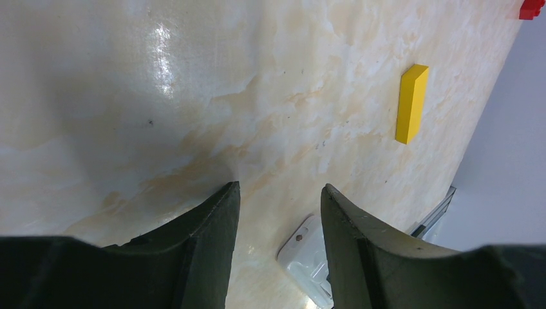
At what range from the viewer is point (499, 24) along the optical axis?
1.337 feet

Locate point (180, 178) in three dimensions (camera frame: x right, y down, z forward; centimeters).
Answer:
(-4.4, 1.1, 12.6)

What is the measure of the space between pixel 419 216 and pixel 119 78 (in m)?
0.582

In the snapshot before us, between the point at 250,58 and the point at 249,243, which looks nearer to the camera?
the point at 250,58

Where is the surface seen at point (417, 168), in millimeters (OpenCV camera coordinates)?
(201, 20, 398)

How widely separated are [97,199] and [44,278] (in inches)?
3.30

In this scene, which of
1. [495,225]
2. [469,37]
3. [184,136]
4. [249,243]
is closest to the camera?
[184,136]

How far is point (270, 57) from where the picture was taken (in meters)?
0.135

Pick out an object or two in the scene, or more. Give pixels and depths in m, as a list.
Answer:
- remote (308, 257): 0.214 m
- yellow block (412, 103): 0.253 m

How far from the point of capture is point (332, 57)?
168 mm

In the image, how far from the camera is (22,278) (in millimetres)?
31

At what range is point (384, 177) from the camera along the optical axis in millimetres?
318

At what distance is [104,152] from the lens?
3.91 inches

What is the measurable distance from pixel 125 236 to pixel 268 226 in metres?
0.094

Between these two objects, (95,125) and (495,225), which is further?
(495,225)

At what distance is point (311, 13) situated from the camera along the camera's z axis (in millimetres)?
142

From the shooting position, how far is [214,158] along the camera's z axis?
13.6 centimetres
